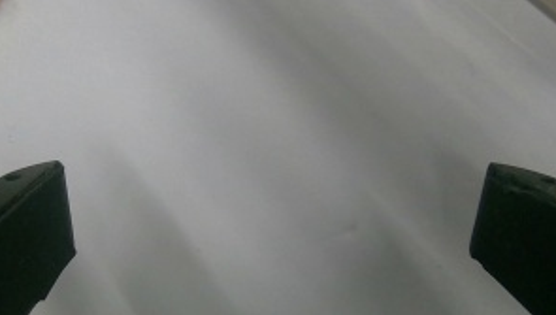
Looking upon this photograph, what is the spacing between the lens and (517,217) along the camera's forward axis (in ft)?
0.27

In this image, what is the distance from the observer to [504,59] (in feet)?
0.44

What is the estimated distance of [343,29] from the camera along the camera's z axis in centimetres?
13.2

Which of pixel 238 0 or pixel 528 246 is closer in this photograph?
pixel 528 246

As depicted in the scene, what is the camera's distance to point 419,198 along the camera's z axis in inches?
4.72

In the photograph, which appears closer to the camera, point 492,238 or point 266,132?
point 492,238

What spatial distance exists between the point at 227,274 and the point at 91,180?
0.154 feet

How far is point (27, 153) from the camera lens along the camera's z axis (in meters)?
0.11

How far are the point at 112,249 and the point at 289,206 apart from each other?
1.99 inches

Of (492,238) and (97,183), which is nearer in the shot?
(492,238)

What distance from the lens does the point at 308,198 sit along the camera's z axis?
117 mm

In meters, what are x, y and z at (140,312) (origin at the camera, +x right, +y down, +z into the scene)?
(-0.037, 0.041, 0.105)

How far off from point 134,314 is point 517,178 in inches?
3.71

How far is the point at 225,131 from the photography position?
0.12 m

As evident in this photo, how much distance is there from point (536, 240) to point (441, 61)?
70 millimetres

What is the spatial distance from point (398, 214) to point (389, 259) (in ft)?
0.04

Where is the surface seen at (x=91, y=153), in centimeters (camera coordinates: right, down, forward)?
(-5.4, -0.1, 11.5)

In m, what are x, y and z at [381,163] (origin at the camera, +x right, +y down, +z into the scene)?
(0.030, 0.002, 0.122)

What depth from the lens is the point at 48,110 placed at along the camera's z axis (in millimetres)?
117

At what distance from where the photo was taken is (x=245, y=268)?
11.0cm
